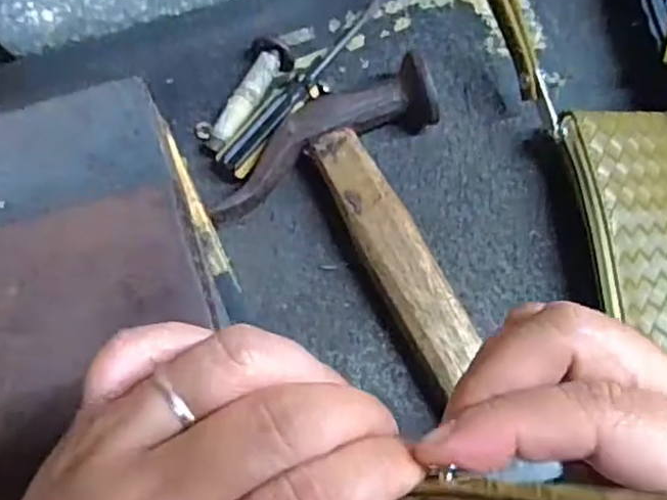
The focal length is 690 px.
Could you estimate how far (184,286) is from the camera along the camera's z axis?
265 millimetres

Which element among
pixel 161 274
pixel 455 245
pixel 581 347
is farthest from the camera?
pixel 455 245

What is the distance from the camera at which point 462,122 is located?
1.251ft

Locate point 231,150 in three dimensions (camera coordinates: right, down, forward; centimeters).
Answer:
(-5.1, -5.0, 36.3)

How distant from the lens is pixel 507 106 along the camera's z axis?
38.1 centimetres

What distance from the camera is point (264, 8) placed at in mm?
394

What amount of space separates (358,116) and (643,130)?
150 millimetres

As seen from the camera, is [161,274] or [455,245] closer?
[161,274]

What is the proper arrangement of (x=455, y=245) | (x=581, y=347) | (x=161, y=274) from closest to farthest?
(x=581, y=347) → (x=161, y=274) → (x=455, y=245)

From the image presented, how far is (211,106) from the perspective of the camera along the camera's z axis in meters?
0.383

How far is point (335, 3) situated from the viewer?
397mm

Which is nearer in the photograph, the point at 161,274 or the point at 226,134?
the point at 161,274

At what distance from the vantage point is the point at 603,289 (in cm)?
33.0

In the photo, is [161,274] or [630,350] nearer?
[630,350]

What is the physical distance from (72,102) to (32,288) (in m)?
0.086

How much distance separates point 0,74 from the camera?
398 millimetres

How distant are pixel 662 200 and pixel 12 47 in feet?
1.188

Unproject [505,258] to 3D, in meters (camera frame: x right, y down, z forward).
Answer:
(0.092, 0.005, 0.361)

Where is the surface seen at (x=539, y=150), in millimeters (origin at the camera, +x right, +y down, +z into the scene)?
(114, -54, 375)

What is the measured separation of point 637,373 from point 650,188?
0.740 feet

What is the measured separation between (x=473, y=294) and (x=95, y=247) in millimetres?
188

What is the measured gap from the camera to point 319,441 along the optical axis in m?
0.136

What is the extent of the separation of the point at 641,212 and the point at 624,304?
1.94 inches
